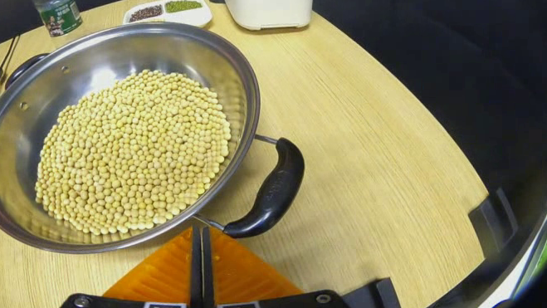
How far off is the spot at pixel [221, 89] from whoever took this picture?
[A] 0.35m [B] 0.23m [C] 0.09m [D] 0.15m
B
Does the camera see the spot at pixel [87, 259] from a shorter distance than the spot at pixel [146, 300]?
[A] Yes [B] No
B
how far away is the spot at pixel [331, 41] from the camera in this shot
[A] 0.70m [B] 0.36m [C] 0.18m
B
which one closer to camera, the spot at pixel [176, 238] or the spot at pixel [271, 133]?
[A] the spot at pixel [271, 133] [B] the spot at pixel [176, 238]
B
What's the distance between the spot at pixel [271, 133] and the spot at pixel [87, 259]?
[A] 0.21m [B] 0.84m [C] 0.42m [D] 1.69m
A
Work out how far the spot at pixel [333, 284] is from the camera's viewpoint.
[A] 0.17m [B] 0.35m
A
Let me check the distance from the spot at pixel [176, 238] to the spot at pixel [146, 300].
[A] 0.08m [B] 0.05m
B
